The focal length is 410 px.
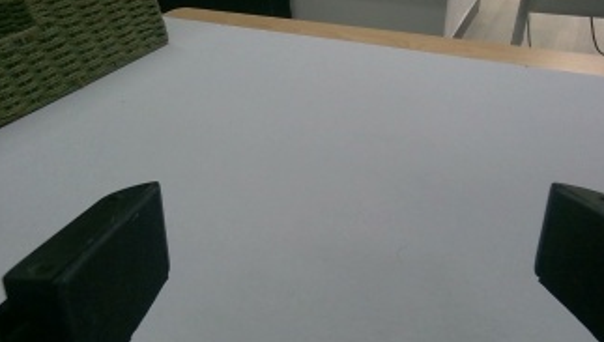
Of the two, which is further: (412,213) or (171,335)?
(412,213)

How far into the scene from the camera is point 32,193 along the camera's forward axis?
32.3 cm

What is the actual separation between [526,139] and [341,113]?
153 millimetres

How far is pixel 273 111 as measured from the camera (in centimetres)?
38.2

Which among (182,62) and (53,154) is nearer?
(53,154)

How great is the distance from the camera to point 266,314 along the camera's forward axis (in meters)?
0.219

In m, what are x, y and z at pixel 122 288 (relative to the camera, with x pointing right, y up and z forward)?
(-0.032, -0.021, 0.074)

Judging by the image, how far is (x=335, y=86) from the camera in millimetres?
406

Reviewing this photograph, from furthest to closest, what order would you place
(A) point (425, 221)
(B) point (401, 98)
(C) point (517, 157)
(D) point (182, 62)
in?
(D) point (182, 62) → (B) point (401, 98) → (C) point (517, 157) → (A) point (425, 221)

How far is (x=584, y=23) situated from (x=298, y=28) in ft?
6.875

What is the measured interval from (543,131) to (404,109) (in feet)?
0.367

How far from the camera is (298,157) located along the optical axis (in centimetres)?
32.4

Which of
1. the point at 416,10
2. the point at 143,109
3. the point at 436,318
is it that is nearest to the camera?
the point at 436,318

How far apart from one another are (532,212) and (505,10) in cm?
243.8

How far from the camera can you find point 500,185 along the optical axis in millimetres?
276

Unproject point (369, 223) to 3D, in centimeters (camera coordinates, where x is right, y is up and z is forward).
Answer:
(4.4, -3.4, 26.3)

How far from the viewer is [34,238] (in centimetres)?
28.3

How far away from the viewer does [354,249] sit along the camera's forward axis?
0.247 m

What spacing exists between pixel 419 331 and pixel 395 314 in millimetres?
15

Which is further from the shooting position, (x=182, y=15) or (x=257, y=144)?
(x=182, y=15)

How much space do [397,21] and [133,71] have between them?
59.48 inches

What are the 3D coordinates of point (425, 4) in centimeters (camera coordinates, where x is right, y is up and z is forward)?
(50.9, 68.3, 166.8)

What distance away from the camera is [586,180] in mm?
271
